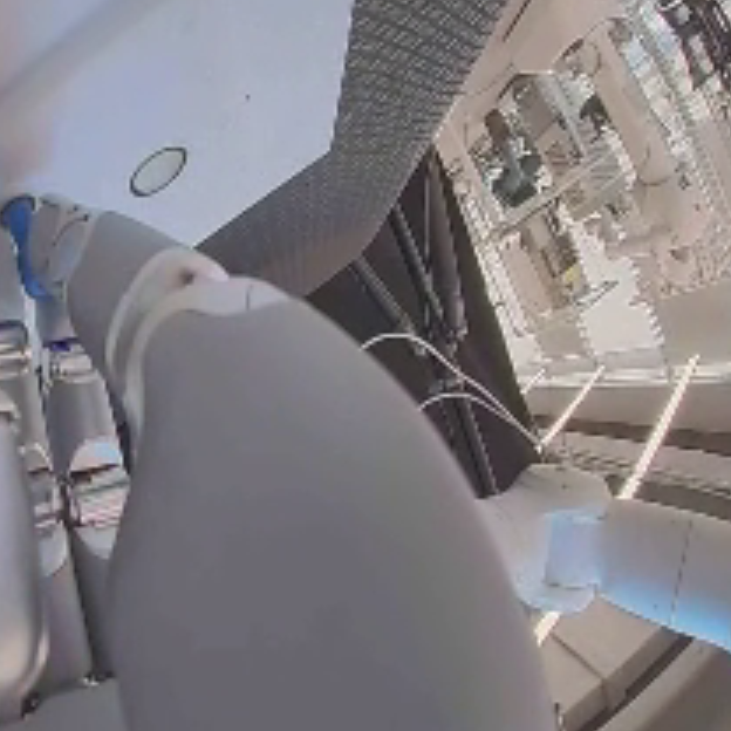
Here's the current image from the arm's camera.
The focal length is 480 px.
Find the distance between pixel (216, 212) and pixel (514, 296). Use centimeters. No need to be exact. Just the number. 418
Can you estimate how far pixel (216, 121) is from pixel (233, 36) in centimeters? No need to be exact. Just the number. 3
How far away does pixel (233, 36) sit from the point where this was shot in centimeters? No need to be exact. Just the number. 12
Where along the depth axis is pixel (216, 212), counting from the camera in centimeters? No need to be exact. Just the number. 22
